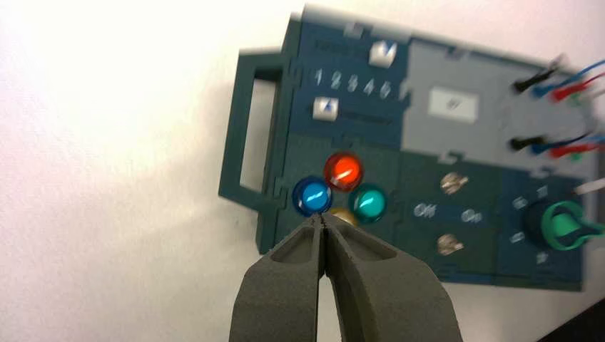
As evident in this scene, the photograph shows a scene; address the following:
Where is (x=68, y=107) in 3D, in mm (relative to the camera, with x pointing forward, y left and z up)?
(299, 228, 65)

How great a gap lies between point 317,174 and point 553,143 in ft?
0.763

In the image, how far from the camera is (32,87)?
0.967 ft

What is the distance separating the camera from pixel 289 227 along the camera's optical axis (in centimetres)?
24.6

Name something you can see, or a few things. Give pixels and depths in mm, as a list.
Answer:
- box (349,149): 259 mm
- blue button (311,196): 242 mm

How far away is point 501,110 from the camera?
29.4cm

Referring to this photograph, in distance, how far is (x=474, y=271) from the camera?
0.273 metres

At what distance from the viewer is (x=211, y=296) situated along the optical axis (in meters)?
0.312

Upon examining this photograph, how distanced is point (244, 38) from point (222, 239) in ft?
0.712

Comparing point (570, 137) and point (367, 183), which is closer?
point (367, 183)

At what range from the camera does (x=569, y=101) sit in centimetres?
30.8

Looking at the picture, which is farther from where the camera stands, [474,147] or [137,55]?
[137,55]

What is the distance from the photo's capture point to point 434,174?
0.273m

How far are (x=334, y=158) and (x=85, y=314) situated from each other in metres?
0.275

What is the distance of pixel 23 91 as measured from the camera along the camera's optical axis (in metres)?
0.293

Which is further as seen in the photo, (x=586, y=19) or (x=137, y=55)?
(x=586, y=19)

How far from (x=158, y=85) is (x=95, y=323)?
23.9 cm

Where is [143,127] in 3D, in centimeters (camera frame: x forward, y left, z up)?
(31.1, 15.9, 4.7)
